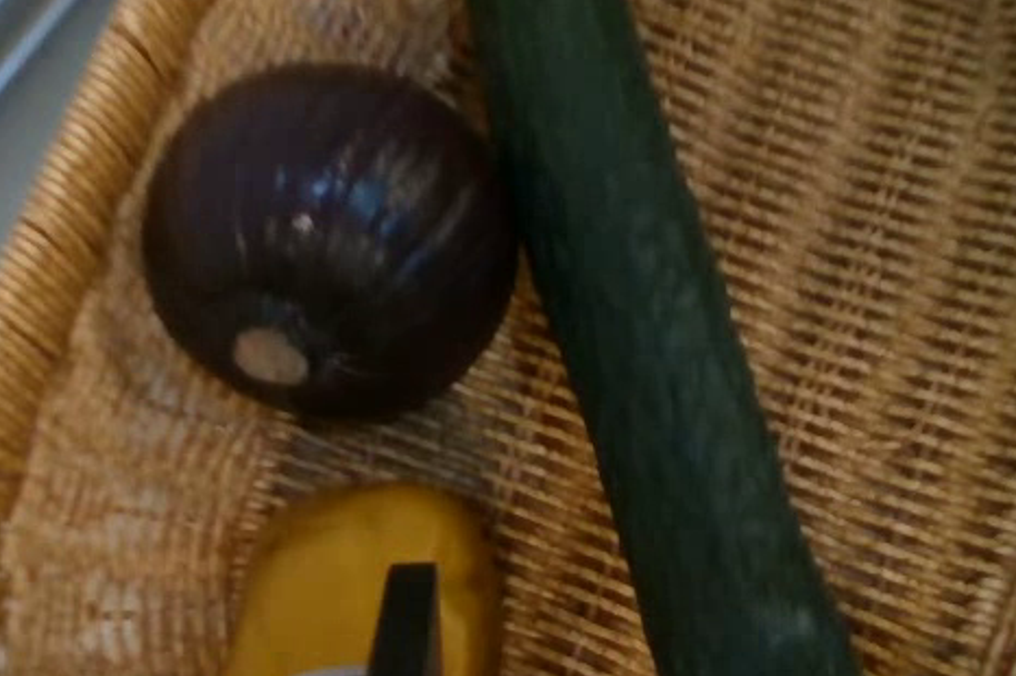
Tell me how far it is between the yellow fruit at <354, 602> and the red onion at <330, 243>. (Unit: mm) approximately 72 mm
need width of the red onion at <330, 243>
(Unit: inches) approximately 3.2 in
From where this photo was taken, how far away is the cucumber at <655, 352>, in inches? approximately 10.4 in
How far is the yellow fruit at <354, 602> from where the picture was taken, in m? approximately 0.263 m
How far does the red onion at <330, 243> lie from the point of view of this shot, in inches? approximately 10.4 in
